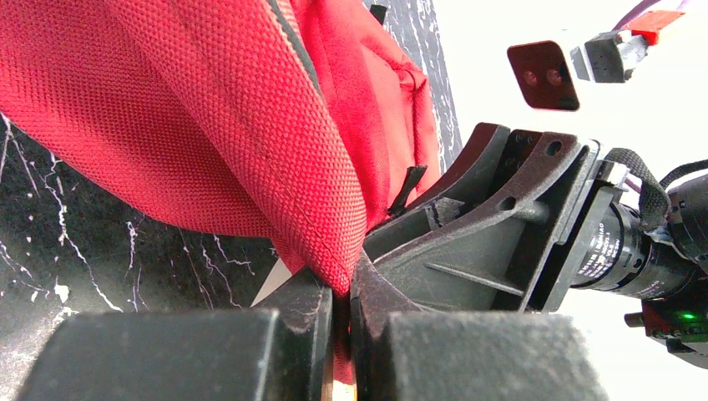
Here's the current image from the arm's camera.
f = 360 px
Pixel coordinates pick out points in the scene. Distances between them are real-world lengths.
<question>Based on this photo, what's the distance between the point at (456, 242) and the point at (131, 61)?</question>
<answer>The distance separating the point at (456, 242) and the point at (131, 61) is roughly 0.147 metres.</answer>
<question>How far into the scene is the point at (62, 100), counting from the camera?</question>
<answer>The camera depth at the point at (62, 100) is 0.119 metres.</answer>
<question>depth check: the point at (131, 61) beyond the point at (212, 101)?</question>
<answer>Yes.</answer>
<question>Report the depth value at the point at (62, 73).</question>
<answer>Along the camera's viewing axis, the point at (62, 73) is 0.117 metres out.</answer>
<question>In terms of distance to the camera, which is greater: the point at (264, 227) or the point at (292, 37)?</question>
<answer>Of the point at (264, 227) and the point at (292, 37), the one sitting further away is the point at (264, 227).</answer>
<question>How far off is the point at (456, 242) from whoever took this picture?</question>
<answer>The estimated depth of the point at (456, 242) from the camera is 0.170 metres.</answer>
